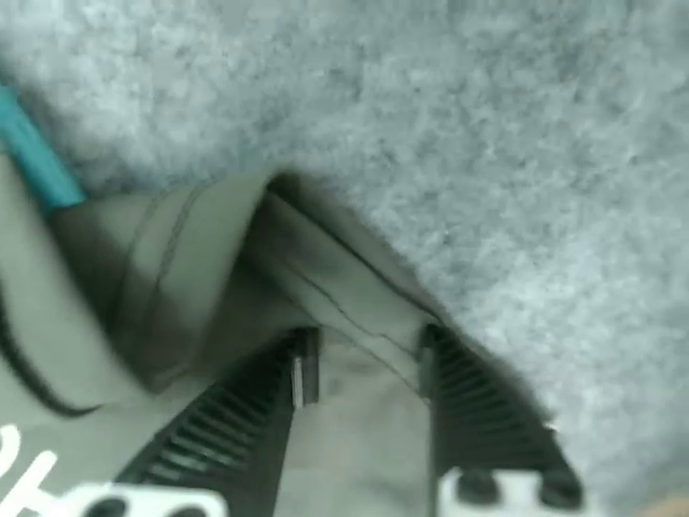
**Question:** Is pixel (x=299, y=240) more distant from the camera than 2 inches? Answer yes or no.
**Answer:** yes

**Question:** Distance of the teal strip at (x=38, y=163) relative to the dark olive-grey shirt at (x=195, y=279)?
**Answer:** approximately 1.4 inches

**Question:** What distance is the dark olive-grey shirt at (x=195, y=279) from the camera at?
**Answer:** approximately 3.6 inches

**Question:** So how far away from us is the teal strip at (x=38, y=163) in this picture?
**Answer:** approximately 3.6 inches

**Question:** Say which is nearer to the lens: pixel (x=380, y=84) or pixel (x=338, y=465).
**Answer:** pixel (x=380, y=84)

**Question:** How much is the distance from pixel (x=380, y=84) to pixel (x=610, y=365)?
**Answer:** approximately 3.8 inches

